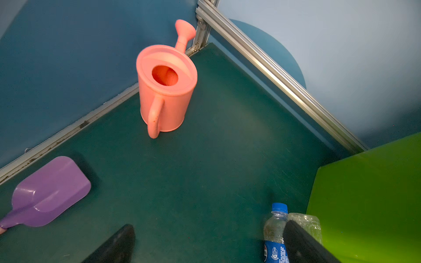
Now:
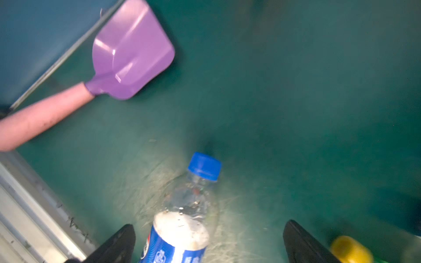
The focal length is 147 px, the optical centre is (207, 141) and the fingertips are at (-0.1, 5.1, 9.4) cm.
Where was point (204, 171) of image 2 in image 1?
out of view
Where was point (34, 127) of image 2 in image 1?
out of view
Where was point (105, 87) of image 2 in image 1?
[20, 220]
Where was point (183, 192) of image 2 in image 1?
out of view
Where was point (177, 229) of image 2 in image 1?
out of view
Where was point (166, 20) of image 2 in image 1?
[87, 162]
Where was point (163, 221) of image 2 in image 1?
out of view
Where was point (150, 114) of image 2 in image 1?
[67, 232]
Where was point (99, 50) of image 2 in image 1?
[20, 193]
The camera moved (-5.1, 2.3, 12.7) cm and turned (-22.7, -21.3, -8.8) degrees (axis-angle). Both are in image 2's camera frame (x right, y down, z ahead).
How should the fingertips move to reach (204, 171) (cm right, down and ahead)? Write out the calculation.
Same point in image 1: out of view, so can't triangulate
Estimated depth: about 13.5 cm
Right of the camera: about -0.3 cm
Down from the camera: about 2.6 cm
Offset = (right, down, depth) - fingertips = (-0.3, 2.6, 13.5) - (-0.1, 5.1, 9.4) = (-0.2, -2.5, 4.1) cm
Would the fingertips close on that exact spot? no
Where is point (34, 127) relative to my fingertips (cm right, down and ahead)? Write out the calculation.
Same point in image 1: out of view, so can't triangulate
Estimated depth: about 15.2 cm
Right of the camera = (x - centre x) * depth / focal length = (34 - 207) * 15.2 / 147 = -17.9 cm
Down from the camera = (y - centre y) * depth / focal length = (127 - 141) * 15.2 / 147 = -1.4 cm
Offset = (right, down, depth) - fingertips = (-17.9, -1.4, 15.2) - (-0.1, 5.1, 9.4) = (-17.8, -6.5, 5.8) cm
Would the fingertips close on that exact spot? no
